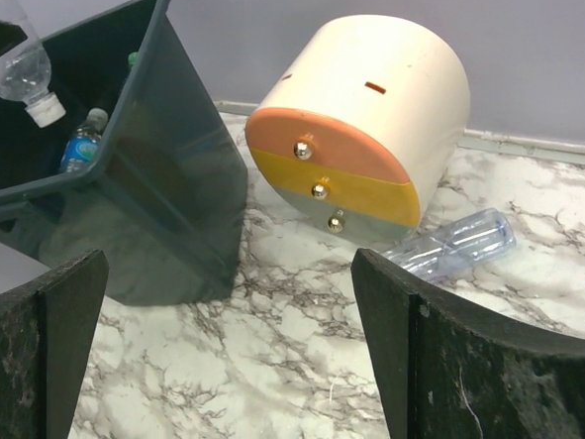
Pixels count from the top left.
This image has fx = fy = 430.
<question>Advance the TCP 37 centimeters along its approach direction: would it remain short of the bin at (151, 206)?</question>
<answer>No</answer>
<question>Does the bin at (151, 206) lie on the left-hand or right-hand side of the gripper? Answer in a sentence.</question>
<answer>In this image, the bin at (151, 206) sits on the gripper's left.</answer>
